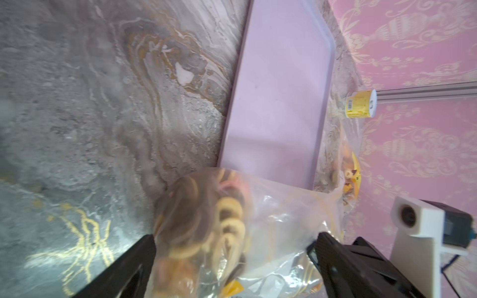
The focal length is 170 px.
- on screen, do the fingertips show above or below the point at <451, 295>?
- Above.
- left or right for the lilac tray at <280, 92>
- Right.
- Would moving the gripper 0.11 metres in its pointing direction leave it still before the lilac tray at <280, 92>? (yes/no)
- Yes.
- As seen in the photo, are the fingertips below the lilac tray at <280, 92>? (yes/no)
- Yes.
